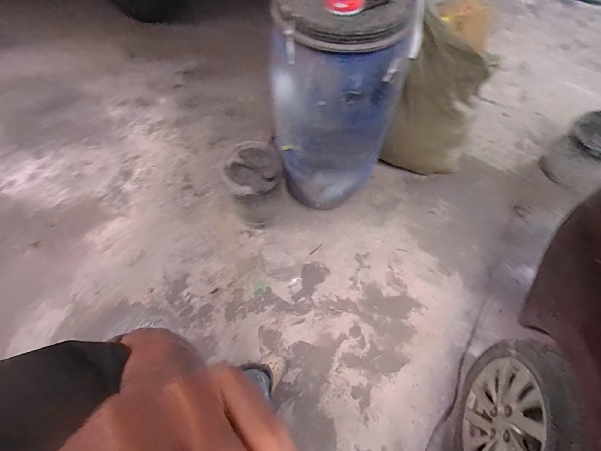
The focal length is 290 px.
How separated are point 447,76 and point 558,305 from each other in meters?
0.974

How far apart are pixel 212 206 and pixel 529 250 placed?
5.427 feet

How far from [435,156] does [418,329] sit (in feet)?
3.068

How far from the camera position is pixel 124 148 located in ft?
5.812

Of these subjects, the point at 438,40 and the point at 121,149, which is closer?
the point at 438,40

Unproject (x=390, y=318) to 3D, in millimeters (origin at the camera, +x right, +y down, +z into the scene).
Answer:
(426, 440, 1375)

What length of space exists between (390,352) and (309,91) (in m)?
1.132

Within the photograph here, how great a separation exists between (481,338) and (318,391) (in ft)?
2.509

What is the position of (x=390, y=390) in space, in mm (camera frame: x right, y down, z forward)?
(386, 710, 1247)

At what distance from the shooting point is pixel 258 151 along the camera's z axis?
51.44 inches

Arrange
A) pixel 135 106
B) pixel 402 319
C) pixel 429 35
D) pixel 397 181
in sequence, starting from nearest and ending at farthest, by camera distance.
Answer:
pixel 429 35
pixel 402 319
pixel 397 181
pixel 135 106

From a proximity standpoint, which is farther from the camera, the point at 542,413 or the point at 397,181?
the point at 397,181

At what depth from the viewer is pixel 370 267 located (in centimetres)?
149.0

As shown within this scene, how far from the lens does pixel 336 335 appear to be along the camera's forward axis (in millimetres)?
1333

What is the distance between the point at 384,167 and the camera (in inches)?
66.05

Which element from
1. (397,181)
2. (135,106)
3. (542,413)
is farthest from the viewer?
(135,106)

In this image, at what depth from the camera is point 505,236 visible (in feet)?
5.033

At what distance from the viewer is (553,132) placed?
6.295 ft

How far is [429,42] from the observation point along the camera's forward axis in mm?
1113

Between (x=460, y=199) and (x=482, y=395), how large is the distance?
1000 mm

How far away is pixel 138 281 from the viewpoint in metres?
1.445

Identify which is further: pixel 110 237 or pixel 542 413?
pixel 110 237

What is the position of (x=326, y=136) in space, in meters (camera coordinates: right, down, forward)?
(0.099, -0.333, 1.089)
